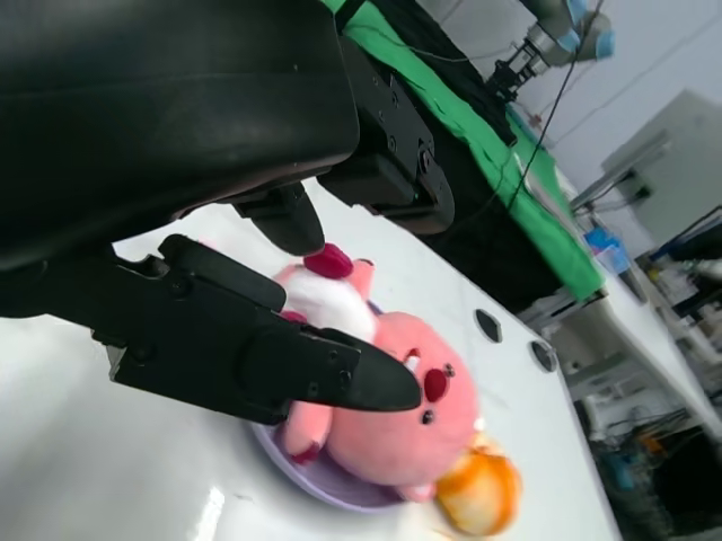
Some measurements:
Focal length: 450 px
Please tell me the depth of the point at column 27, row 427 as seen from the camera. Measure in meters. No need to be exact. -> about 0.22 m
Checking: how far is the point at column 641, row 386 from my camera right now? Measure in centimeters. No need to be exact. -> about 264 cm
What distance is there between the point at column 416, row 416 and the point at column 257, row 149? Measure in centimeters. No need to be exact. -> about 25 cm
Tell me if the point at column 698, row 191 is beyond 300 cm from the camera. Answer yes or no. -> no
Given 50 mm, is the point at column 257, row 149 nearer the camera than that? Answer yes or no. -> no
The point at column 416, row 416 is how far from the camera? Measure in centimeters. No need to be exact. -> about 28 cm
